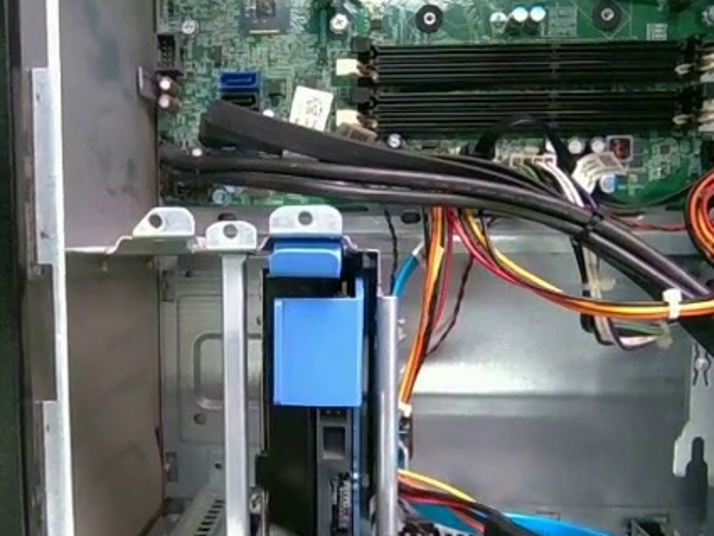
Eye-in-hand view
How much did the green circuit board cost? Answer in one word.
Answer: Unknown
What's the camera's distance to the point at (202, 405), in cm? Number only.
Answer: 31.8
Distance between the point at (202, 405) and the point at (317, 386) please
Measure in cm. Number only.
Answer: 17.5
Tell me how far into the scene the point at (317, 386) sits, measured from the camera. Measure in cm. Number only.
Answer: 16.0
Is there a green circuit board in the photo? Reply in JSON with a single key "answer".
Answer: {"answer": "yes"}
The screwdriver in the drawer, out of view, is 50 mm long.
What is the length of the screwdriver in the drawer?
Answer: 50 mm
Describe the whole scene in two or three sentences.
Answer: This is a view into an open computer case with grey metal walls. A green circuit board with two long black slots runs along the top, and thick black cables and bundles of coloured wires cross the middle. Below them, a bright blue plastic part sits on a black component held between metal brackets.
